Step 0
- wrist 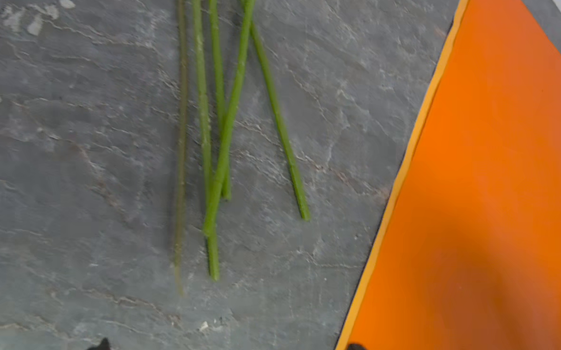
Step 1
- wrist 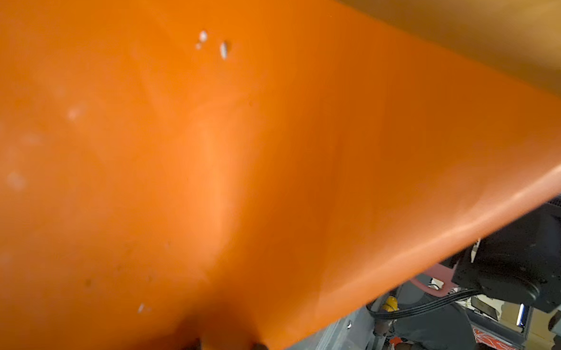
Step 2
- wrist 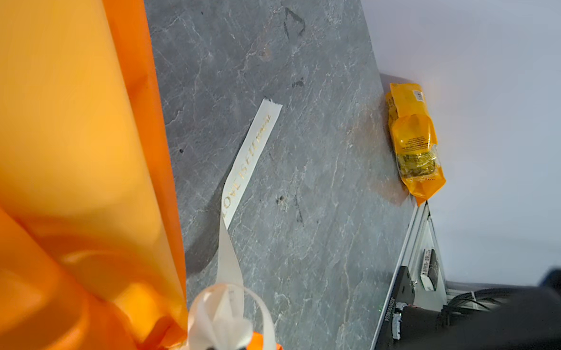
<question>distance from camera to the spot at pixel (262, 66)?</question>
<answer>32.1 centimetres</answer>
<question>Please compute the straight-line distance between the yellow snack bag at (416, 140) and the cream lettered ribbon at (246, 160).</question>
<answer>39.5 centimetres</answer>
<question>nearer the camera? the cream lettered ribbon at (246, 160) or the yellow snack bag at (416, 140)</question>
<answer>The cream lettered ribbon</answer>
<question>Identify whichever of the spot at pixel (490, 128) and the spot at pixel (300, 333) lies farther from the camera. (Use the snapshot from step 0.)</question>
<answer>The spot at pixel (490, 128)</answer>
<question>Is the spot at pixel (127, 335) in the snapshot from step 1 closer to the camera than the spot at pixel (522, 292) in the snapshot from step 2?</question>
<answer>Yes</answer>
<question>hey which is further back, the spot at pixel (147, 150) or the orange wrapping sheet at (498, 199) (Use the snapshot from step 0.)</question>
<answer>The orange wrapping sheet at (498, 199)</answer>
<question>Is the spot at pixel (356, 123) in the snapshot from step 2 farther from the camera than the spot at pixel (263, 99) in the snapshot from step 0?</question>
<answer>Yes</answer>
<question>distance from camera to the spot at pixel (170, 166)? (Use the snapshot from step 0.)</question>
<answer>18.6 centimetres</answer>
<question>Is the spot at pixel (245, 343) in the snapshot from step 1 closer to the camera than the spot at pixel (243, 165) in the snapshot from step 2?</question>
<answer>Yes</answer>
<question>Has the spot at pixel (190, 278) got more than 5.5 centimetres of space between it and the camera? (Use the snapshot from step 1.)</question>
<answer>Yes</answer>
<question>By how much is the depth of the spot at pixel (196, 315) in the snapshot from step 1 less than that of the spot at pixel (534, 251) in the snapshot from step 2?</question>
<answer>67.6 centimetres</answer>
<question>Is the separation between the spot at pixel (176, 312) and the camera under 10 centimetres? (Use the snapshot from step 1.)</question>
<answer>Yes</answer>
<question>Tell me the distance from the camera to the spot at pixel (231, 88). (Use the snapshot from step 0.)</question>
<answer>20.2 centimetres</answer>
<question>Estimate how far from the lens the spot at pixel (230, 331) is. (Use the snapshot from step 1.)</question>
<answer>9.0 centimetres</answer>
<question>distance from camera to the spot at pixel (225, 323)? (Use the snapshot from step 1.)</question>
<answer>8.8 centimetres</answer>
